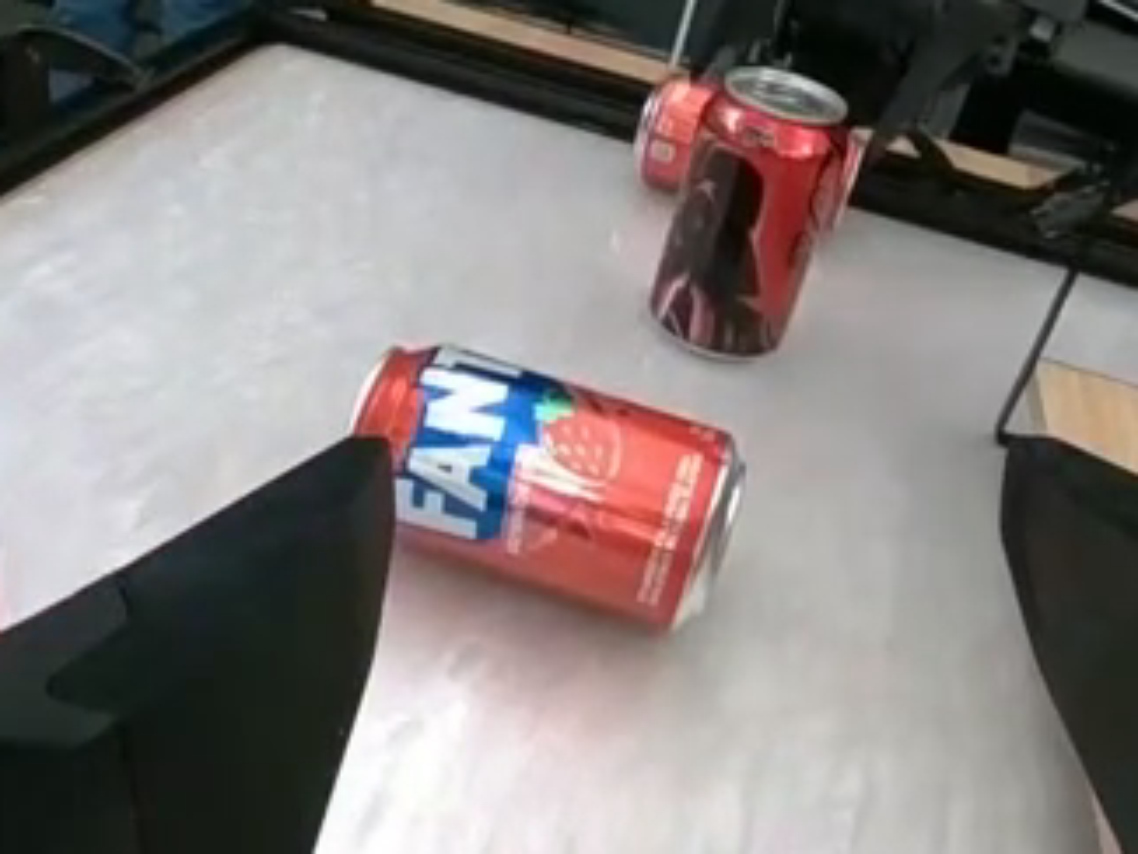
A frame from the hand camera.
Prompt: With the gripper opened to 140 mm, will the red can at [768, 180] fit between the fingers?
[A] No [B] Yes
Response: B

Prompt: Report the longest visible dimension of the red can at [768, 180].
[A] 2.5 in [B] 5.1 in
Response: B

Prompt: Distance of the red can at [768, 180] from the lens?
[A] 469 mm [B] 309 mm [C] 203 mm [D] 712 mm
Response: A

